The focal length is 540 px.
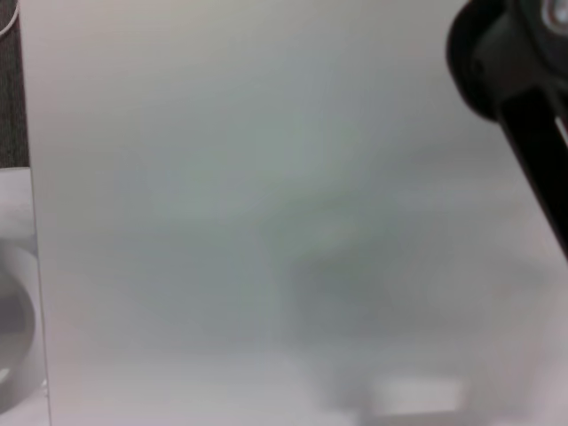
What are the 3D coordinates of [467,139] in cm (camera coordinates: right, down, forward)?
(6.6, -2.8, 20.0)

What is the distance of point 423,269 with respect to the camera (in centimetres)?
19.8

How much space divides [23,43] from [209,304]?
0.13 m

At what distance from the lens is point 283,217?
20.4cm

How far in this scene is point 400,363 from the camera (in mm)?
197

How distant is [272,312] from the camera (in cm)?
20.2

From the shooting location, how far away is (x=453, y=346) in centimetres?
19.6

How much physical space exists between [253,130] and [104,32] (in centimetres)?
7.2

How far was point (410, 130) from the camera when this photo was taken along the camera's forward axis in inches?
7.95

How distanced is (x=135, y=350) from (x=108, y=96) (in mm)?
99

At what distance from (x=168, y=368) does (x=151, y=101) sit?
4.06 inches

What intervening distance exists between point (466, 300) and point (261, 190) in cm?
8.6

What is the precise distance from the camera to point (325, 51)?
0.21 metres

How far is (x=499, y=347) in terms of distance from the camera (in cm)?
19.4

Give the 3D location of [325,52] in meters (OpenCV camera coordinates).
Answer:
(0.014, -0.062, 0.207)

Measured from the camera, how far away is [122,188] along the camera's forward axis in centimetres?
21.0

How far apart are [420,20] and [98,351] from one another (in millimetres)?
175

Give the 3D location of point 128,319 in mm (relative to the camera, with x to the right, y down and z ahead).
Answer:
(-62, 40, 206)
